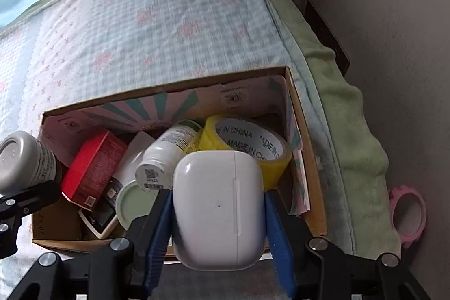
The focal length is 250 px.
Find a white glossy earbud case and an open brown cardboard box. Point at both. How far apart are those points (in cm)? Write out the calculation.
White glossy earbud case: at (218, 209), depth ≈ 10.4 cm
Open brown cardboard box: at (306, 140), depth ≈ 20.5 cm
Offset in the image plane ≈ 8.0 cm
Depth offset = 20.5 - 10.4 = 10.1 cm
Straight-line distance = sqrt(offset in the image plane^2 + depth offset^2) = sqrt(8.0^2 + 10.1^2) = 12.9 cm
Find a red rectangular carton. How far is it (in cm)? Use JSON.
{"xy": [94, 173], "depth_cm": 27.5}
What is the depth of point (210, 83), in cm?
24.4
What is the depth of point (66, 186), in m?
0.262
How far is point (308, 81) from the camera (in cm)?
32.1
